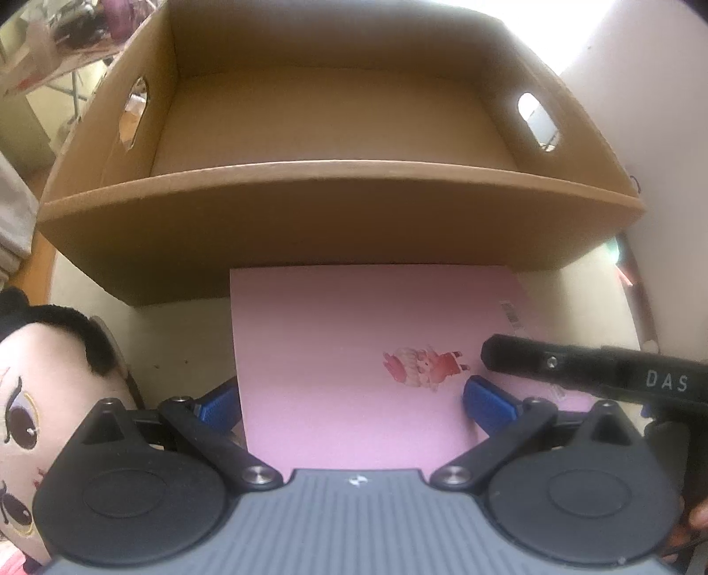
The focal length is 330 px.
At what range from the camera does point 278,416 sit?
125 mm

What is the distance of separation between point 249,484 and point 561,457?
7.0cm

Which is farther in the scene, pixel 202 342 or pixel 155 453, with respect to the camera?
pixel 202 342

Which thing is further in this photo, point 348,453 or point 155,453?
point 348,453

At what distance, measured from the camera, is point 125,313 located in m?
0.173

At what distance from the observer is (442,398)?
147mm

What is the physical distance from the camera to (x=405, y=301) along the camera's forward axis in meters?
0.167

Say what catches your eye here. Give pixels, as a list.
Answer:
- cardboard box [336, 212]

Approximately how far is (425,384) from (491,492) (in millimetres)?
93

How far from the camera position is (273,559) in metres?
0.041

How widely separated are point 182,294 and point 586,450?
0.646 ft

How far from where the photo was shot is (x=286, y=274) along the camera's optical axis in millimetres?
155

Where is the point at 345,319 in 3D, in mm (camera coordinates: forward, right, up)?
(153, -7, -3)

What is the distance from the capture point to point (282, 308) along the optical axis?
0.147m

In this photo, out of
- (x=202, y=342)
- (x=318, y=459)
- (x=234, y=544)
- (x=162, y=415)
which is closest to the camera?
(x=234, y=544)

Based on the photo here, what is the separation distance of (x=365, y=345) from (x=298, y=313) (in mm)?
34

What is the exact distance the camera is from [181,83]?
0.252 m

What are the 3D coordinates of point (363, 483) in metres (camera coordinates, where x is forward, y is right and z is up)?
(0.063, 0.000, -0.035)
